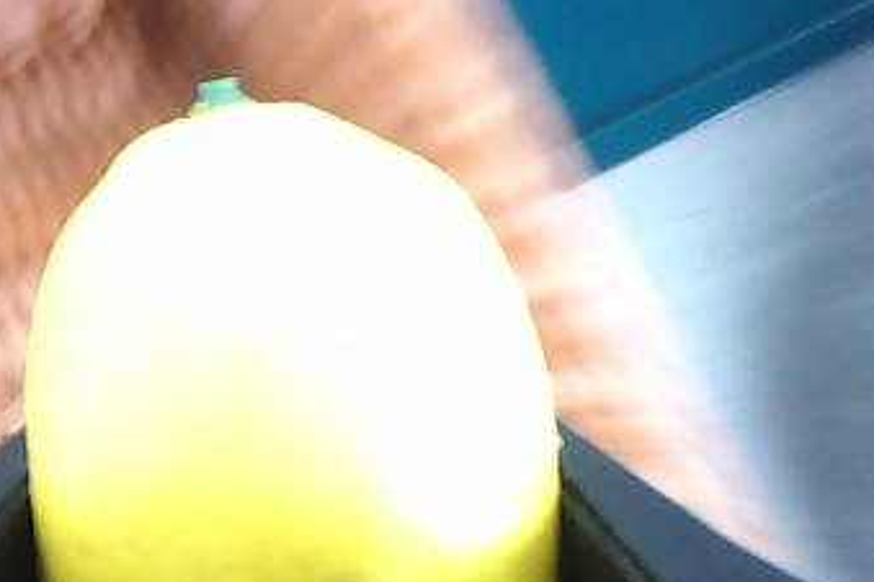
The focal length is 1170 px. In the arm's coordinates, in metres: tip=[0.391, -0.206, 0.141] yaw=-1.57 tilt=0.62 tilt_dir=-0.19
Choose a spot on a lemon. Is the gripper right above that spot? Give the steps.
Lemon: pixel (297, 467)
Going straight down, the gripper lands at: (292, 444)
Error right in the image ≈ -0.005 m
Error up in the image ≈ -0.004 m
Image right, in the arm's axes = (cos(yaw), sin(yaw)) = (cos(-1.57), sin(-1.57)) = (0.001, -1.000)
Image up, in the arm's axes = (-sin(yaw), cos(yaw)) = (1.000, 0.001)
Move = error right × image right + error up × image up = -0.005 × (0.001, -1.000) + (-0.004) × (1.000, 0.001) = (-0.004, 0.005) m
New position = tip + move = (0.391, -0.206) + (-0.004, 0.005) = (0.387, -0.201) m
Distance to move = √((-0.004)² + 0.005²) = 0.006 m
Lined up (within 0.02 m)? 0.006 < 0.02, so yes
